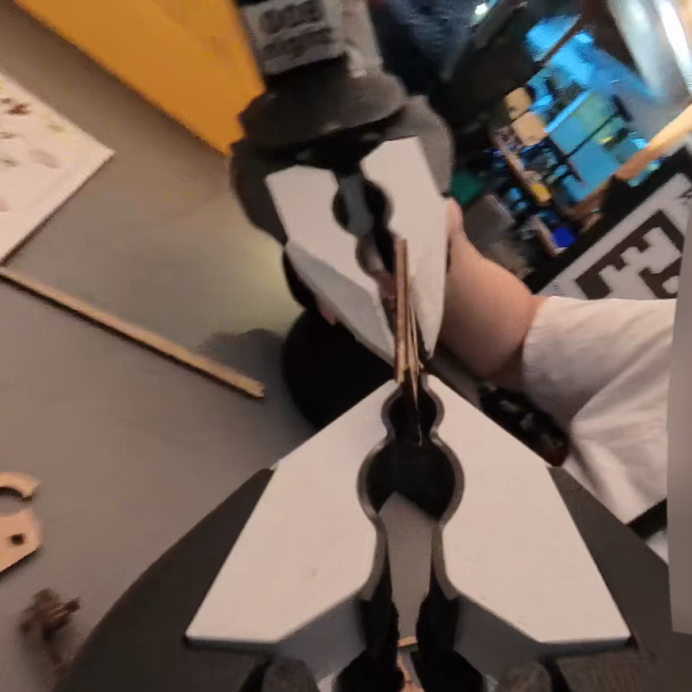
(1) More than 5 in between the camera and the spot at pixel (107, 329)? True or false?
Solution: True
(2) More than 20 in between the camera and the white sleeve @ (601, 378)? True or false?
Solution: False
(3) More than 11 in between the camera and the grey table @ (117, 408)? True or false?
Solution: False
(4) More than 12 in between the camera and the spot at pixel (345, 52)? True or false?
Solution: False
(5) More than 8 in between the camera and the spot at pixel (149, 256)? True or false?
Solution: True
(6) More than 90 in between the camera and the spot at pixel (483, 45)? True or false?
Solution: False
